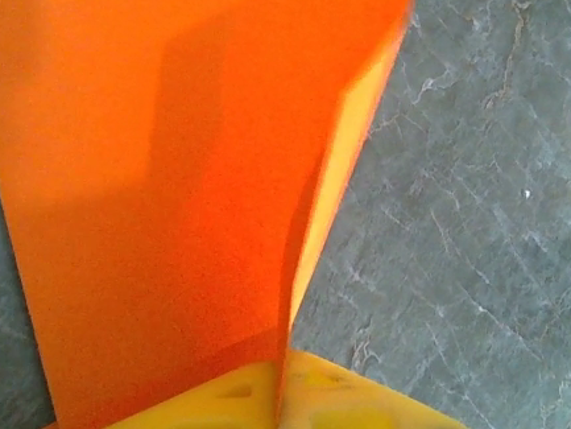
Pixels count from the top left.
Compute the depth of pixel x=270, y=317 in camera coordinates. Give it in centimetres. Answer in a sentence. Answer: In camera coordinates, pixel x=270, y=317 has a depth of 11.2 cm.
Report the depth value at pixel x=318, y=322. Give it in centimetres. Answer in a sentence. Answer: Pixel x=318, y=322 is at a depth of 12.4 cm.
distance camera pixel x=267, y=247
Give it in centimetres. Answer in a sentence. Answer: Pixel x=267, y=247 lies at roughly 11.6 cm from the camera.
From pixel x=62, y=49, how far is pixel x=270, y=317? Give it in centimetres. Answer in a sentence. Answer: Between pixel x=62, y=49 and pixel x=270, y=317, the distance is 6.8 cm.
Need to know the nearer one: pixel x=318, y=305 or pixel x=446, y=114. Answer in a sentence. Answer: Checking pixel x=318, y=305 against pixel x=446, y=114, the one with less depth is pixel x=318, y=305.
